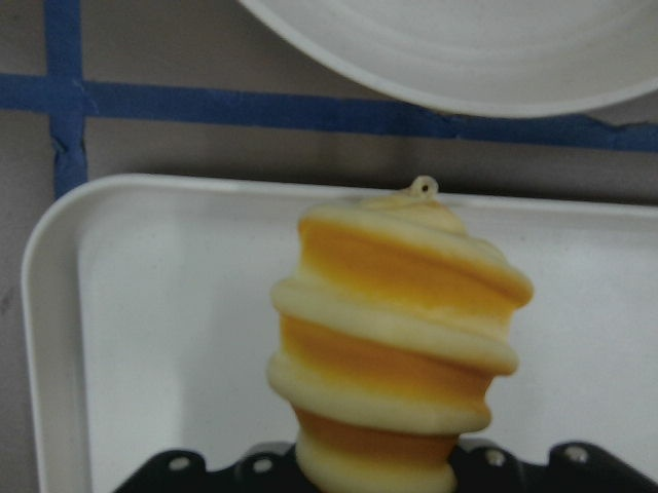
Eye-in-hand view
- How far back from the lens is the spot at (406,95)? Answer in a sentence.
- It's about 12cm away.
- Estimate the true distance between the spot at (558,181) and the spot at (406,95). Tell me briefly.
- About 7cm.
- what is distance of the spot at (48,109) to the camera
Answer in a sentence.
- It's 14cm away.
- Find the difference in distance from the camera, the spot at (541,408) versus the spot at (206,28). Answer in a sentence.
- That's about 3cm.
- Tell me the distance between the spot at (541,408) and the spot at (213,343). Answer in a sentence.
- My estimate is 12cm.
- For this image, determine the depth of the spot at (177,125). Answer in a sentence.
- The depth is 14cm.
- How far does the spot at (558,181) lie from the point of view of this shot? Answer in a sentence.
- I'd say 15cm.
